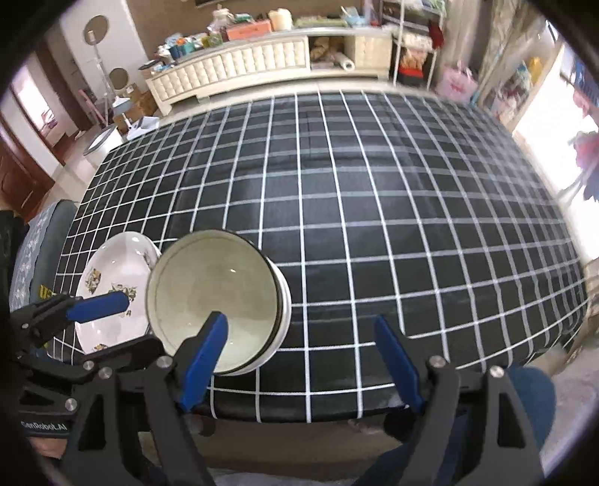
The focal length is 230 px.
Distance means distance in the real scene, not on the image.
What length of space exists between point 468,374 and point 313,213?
24.7 cm

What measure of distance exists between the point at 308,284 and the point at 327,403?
129 mm

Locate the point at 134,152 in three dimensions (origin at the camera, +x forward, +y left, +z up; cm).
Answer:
(41.0, 40.6, 24.8)

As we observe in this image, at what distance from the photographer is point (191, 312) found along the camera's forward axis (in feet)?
0.555

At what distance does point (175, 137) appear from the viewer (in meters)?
0.403

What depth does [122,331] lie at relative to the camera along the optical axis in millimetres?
211

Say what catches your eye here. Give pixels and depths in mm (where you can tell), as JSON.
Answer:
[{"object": "long cream sideboard", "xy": [262, 64], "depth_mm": 1125}, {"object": "dark wooden door", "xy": [22, 165]}, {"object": "black checked cloth", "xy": [374, 209], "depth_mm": 278}]

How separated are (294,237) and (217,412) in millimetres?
221

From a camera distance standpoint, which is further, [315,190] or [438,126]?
[438,126]

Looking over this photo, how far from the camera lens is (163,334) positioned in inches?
5.70

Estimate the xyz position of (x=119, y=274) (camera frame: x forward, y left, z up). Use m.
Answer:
(0.245, 0.251, -0.030)

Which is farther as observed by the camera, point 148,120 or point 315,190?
point 148,120

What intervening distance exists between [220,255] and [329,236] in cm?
13.8

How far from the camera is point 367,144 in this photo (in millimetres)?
332

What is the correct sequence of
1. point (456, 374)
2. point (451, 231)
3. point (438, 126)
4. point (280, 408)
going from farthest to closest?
point (438, 126), point (451, 231), point (280, 408), point (456, 374)

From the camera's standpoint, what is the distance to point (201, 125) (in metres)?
0.409

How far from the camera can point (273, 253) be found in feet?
0.866

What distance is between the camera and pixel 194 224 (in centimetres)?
29.4
